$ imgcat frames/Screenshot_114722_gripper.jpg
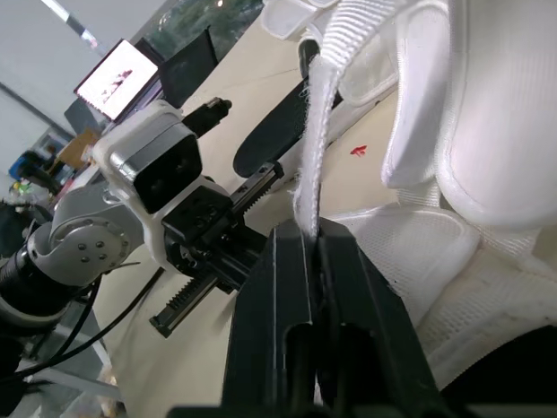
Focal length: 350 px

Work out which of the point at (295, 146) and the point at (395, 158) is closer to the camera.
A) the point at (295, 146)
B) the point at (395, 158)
B)
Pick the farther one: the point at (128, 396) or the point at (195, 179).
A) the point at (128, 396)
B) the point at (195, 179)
A)
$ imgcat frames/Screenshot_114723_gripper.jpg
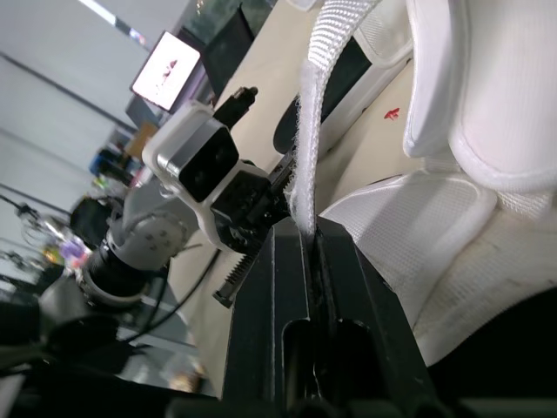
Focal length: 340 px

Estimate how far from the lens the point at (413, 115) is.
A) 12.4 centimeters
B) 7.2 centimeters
A)
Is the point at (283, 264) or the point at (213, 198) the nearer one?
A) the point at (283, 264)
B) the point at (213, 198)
A)
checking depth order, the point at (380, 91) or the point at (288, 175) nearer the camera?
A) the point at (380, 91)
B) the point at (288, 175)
B)
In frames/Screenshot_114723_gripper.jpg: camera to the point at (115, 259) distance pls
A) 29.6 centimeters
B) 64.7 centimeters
A)
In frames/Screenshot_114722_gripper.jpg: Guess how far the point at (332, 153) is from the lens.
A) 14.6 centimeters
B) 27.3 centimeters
B)
